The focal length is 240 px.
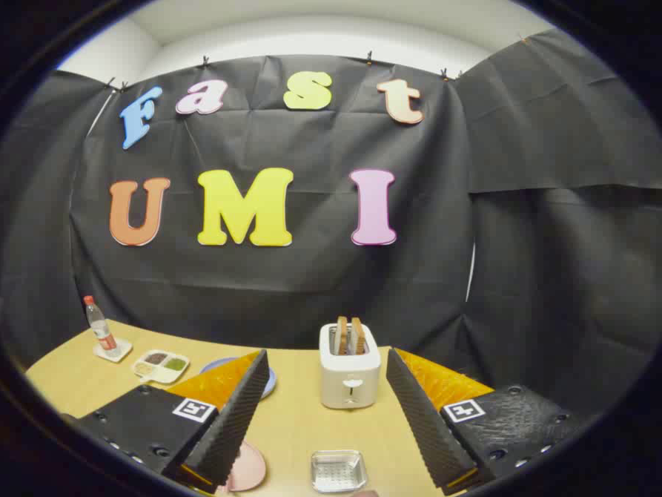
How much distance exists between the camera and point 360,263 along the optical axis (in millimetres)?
830

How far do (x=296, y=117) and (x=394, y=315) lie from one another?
959mm

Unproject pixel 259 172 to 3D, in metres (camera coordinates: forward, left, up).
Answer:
(0.803, 0.260, 0.316)

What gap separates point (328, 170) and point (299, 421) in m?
0.879

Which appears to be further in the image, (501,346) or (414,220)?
(414,220)

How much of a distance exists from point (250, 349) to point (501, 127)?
4.026 feet

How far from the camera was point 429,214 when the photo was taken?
81.1cm

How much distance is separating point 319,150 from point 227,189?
1.250ft

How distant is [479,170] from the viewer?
722 millimetres

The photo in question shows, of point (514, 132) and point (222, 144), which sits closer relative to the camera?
point (514, 132)

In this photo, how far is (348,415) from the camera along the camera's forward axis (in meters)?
0.391

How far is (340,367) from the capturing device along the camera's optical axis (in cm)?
37.9

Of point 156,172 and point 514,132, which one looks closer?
point 514,132

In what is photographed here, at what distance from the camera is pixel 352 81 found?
0.834 m

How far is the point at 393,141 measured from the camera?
0.831 m

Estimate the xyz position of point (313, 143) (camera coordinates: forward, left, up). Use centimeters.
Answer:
(82.9, 6.7, 45.8)

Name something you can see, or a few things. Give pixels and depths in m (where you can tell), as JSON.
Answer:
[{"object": "bottle", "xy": [101, 326]}, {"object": "pink plate", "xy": [246, 467]}, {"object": "small shiny metal holder", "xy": [337, 470]}, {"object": "blue plate", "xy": [270, 381]}, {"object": "compartment tray", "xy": [161, 366], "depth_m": 0.442}, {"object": "white toaster", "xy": [349, 376], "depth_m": 0.373}]

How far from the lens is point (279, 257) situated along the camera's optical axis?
0.805m
